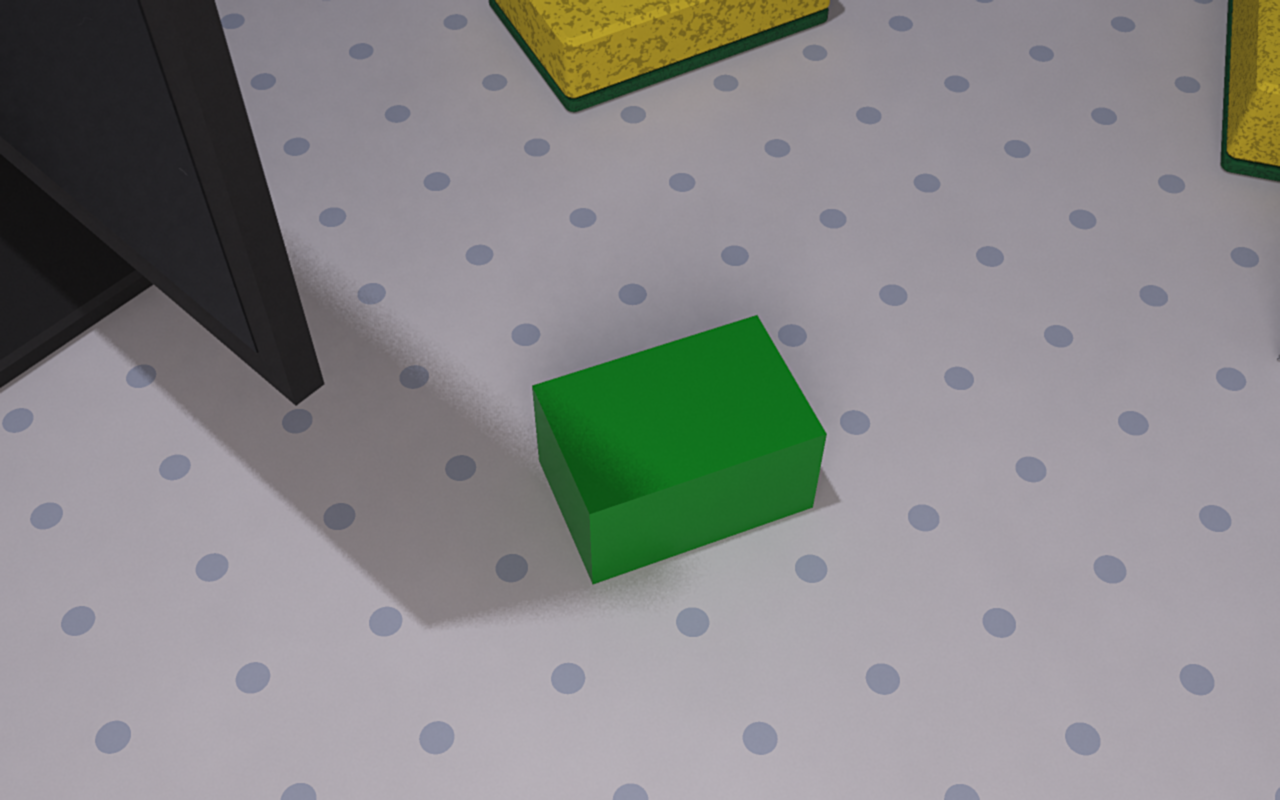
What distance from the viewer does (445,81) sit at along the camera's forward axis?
0.529 meters

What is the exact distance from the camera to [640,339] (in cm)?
45.8

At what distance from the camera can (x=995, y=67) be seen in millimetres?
535

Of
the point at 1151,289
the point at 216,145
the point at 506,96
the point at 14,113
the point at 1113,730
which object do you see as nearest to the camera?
the point at 216,145

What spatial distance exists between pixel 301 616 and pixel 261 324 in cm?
13.3

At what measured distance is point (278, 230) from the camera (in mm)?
273

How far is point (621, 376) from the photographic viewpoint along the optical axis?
1.319 feet

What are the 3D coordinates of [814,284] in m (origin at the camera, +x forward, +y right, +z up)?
(0.472, 0.057, 0.038)

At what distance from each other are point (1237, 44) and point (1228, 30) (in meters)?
0.026

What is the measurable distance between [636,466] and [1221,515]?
0.175 m

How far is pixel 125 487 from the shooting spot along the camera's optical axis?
424 millimetres

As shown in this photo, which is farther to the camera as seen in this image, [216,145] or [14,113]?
[14,113]

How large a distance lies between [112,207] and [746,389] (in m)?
0.173

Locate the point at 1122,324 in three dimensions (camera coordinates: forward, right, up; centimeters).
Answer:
(46.2, 15.5, 2.4)

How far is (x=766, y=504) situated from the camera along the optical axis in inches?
16.08

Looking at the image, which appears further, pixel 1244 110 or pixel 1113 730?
pixel 1244 110

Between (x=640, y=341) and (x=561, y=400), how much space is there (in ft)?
0.220

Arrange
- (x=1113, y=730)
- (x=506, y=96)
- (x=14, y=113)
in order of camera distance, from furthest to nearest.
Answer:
1. (x=506, y=96)
2. (x=1113, y=730)
3. (x=14, y=113)

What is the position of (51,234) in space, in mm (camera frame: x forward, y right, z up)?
(470, -192, 54)

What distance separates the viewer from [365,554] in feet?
1.349

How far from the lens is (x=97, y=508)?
42.0cm

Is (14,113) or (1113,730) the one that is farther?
(1113,730)

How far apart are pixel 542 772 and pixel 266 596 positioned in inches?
3.71
